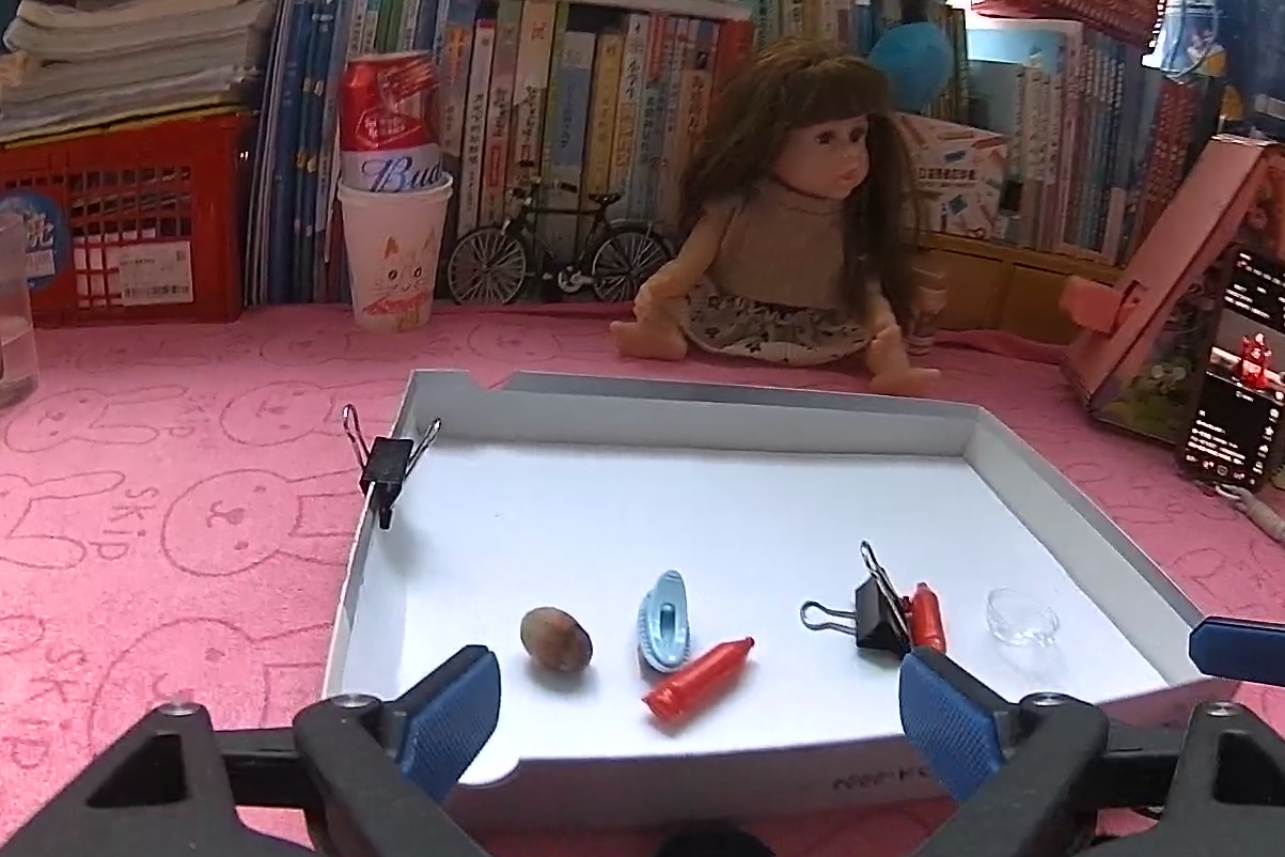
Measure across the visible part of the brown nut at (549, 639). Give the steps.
True size ≈ 2.4 cm
Edges: (521, 625), (589, 659)
Size in the image = sqrt((589 - 521)^2 + (659 - 625)^2) = 76 px
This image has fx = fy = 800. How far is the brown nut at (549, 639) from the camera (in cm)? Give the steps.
Distance from the camera = focal length * true size / size in the image = 800 * 2.4 / 76 = 25.3 cm
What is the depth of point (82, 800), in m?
0.06
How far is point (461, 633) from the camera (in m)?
0.25
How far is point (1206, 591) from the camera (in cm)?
35.8
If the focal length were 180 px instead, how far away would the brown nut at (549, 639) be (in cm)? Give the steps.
Distance from the camera = focal length * true size / size in the image = 180 * 2.4 / 76 = 5.7 cm
